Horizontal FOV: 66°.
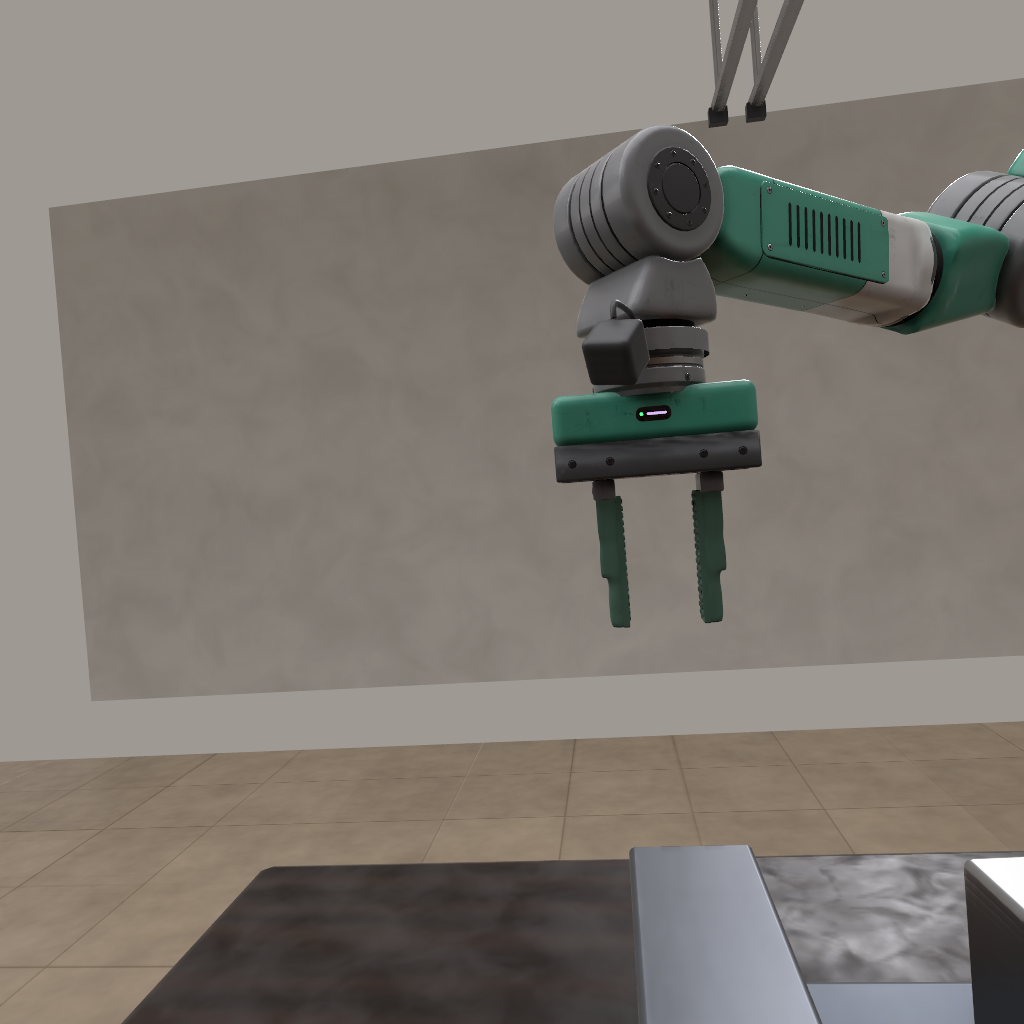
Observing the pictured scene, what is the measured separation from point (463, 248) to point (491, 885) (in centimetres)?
428.8

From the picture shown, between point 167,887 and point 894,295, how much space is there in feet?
8.03

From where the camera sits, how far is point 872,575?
4.23 metres

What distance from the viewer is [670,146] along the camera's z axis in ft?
1.36

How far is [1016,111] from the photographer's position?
408.8 cm

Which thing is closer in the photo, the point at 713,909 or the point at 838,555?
the point at 713,909

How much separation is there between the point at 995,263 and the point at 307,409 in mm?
4338

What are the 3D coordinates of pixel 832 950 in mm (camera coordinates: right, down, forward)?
(181, 247, 444)

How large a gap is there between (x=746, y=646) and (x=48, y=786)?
339.3cm

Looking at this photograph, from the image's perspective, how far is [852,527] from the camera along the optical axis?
4.24m

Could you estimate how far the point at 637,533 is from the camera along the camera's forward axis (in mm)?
4377

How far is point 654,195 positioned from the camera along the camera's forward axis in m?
0.41

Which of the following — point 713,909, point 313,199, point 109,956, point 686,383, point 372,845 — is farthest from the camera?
point 313,199

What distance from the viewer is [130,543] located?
15.566 feet

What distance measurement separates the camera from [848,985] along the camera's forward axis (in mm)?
366

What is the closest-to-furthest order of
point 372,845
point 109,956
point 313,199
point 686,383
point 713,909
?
point 713,909 → point 686,383 → point 109,956 → point 372,845 → point 313,199

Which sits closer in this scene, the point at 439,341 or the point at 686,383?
the point at 686,383

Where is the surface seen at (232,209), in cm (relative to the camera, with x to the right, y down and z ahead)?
(-163.8, -177.2, 461.5)

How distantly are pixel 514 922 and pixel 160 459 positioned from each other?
186.59 inches

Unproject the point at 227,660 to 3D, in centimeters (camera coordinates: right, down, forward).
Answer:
(-169.4, 88.4, 468.8)

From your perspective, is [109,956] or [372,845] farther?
[372,845]

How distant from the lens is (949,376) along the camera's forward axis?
416.0 centimetres

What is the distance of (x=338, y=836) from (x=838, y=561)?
299.7cm
